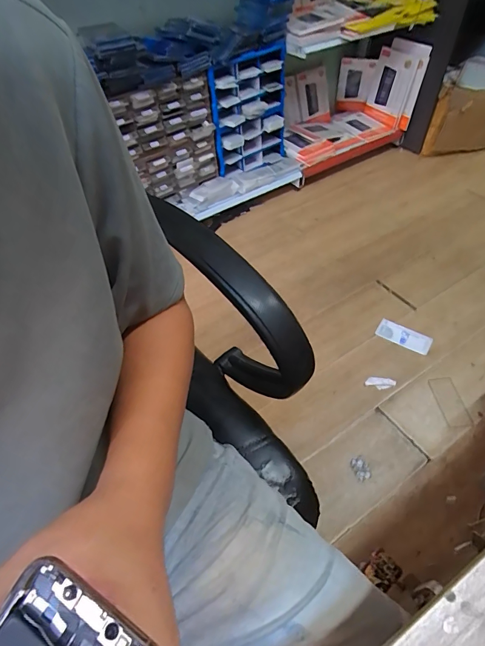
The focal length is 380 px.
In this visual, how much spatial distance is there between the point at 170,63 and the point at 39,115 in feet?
4.450

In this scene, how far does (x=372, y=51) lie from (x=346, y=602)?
222.1 cm

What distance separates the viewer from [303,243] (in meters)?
1.523

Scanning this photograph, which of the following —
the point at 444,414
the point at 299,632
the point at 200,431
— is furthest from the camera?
the point at 444,414

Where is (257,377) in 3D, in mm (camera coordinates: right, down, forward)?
(24, 84, 590)

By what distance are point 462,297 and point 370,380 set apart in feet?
1.731

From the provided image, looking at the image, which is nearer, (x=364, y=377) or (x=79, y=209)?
(x=79, y=209)

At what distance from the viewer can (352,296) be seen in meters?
1.371

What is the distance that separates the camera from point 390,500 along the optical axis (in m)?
0.925

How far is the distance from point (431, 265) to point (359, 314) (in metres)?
0.397

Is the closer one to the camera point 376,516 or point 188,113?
point 376,516

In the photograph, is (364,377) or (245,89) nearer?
(364,377)

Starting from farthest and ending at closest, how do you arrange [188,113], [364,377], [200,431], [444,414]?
[188,113] > [364,377] > [444,414] > [200,431]

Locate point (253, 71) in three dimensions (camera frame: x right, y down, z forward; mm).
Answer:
(42, -985, 1488)

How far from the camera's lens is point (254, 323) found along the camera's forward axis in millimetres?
466

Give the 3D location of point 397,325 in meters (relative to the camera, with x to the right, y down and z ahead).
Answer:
(0.519, 0.007, 1.273)

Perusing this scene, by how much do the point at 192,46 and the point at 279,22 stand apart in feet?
1.244

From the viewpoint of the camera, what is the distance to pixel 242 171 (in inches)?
64.72

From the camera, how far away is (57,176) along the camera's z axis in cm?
20.5

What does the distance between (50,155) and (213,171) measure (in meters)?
1.521

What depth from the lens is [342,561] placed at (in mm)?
407

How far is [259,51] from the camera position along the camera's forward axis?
4.763ft

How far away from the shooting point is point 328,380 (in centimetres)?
119.6
